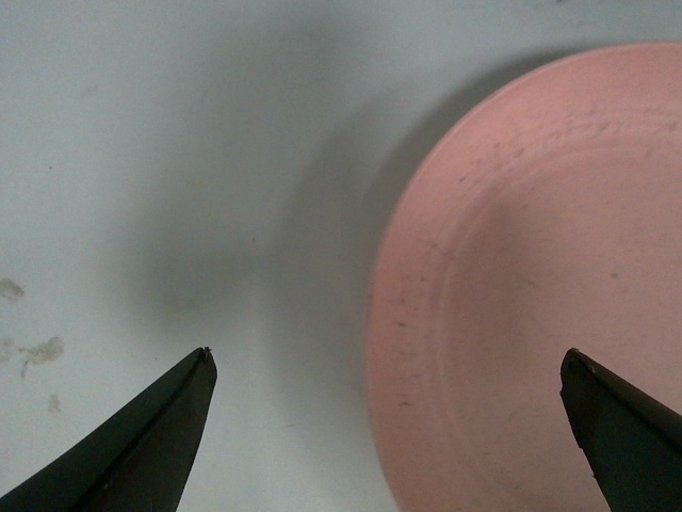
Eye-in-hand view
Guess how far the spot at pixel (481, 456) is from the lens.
6.5in
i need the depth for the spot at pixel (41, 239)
7.0in
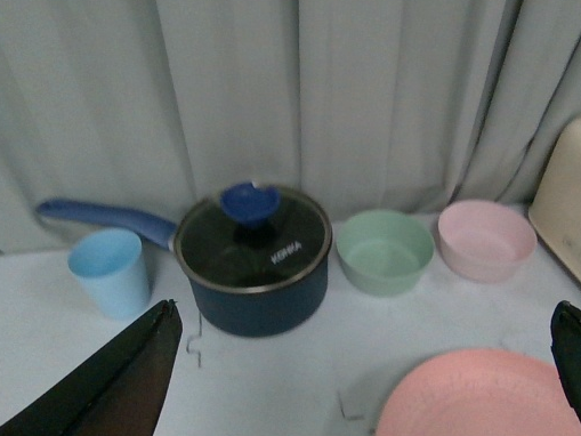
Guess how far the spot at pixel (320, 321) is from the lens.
20.5in
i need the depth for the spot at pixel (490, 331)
19.7in
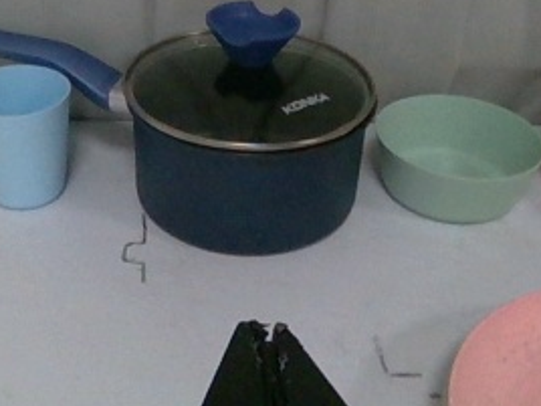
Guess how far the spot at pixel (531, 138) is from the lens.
24.5in
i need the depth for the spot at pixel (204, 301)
19.8in
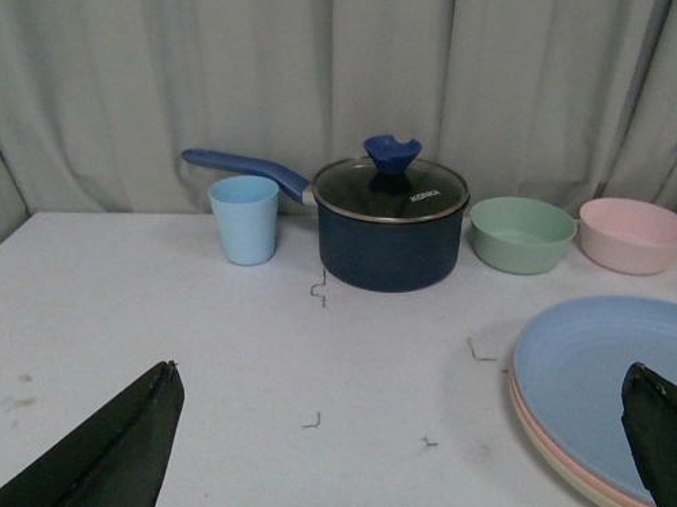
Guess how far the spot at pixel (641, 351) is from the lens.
18.9in
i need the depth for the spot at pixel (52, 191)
28.2in
